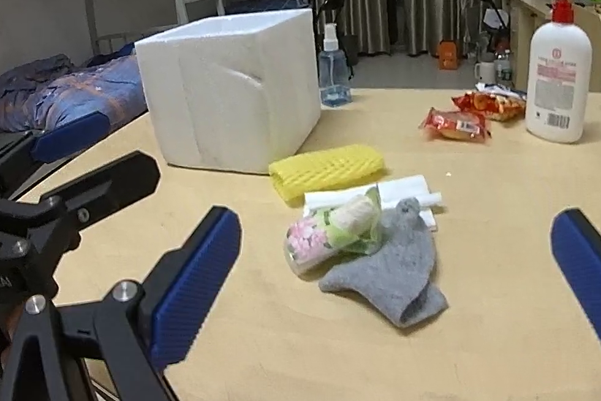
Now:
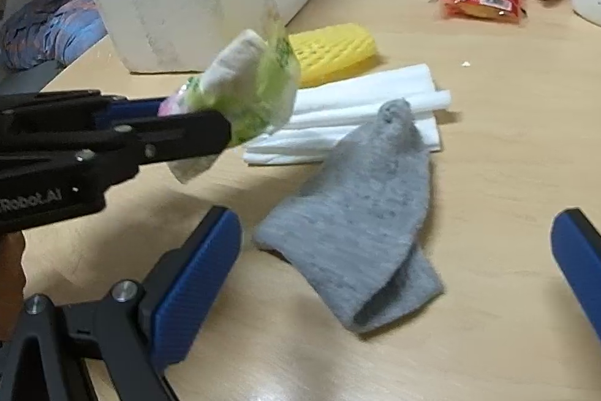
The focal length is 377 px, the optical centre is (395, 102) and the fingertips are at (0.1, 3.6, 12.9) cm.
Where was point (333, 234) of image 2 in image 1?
[380, 275]
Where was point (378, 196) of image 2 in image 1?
[404, 254]
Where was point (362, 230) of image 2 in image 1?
[397, 272]
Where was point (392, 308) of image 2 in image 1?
[420, 313]
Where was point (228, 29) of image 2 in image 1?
[274, 145]
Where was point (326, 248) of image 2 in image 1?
[378, 282]
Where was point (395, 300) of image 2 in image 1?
[420, 309]
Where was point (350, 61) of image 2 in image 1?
[367, 172]
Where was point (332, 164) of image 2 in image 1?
[371, 237]
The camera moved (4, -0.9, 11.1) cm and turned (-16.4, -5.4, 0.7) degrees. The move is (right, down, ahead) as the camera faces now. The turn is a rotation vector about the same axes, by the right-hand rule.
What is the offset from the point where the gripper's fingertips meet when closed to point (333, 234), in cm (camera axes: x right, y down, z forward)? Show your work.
Match in image 1: (380, 275)
Lens distortion: large, but it mostly cancels out here
Without the rotation = (380, 275) rotated by (16.4, 5.4, -0.7) degrees = (417, 157)
Parallax in x = 417 - 333 = 84 px
Pixels from centre = 417 - 395 = 22 px
Depth = (focal length * move right - pixels from centre * move ahead) / parallax = (377 * 4 - 22 * 11.1) / 84 = (1508 - 244.2) / 84 = 1263.8 / 84 = 15.0 cm
Right of the camera: about -2.6 cm
Down from the camera: about 5.6 cm
From the fingertips = (right, down, depth) - fingertips = (-2.6, 5.6, 15.0) - (0.1, 3.6, 12.9) = (-2.7, 2.0, 2.1) cm
Would closing now pinch that exact spot? no
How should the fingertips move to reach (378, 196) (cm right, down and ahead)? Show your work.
Match in image 1: (404, 254)
Lens distortion: small
Without the rotation = (404, 254) rotated by (16.4, 5.4, -0.7) degrees = (439, 139)
Parallax in x = 439 - 378 = 61 px
Pixels from centre = 439 - 395 = 44 px
Depth = (focal length * move right - pixels from centre * move ahead) / parallax = (377 * 4 - 44 * 11.1) / 61 = (1508 - 488.4) / 61 = 1019.6 / 61 = 16.7 cm
Right of the camera = (x - centre x) * depth / focal length = (378 - 395) * 16.7 / 377 = -0.8 cm
Down from the camera = (y - centre y) * depth / focal length = (196 - 102) * 16.7 / 377 = 4.2 cm
From the fingertips = (right, down, depth) - fingertips = (-0.8, 4.2, 16.7) - (0.1, 3.6, 12.9) = (-0.9, 0.6, 3.8) cm
Would closing now pinch that exact spot? no
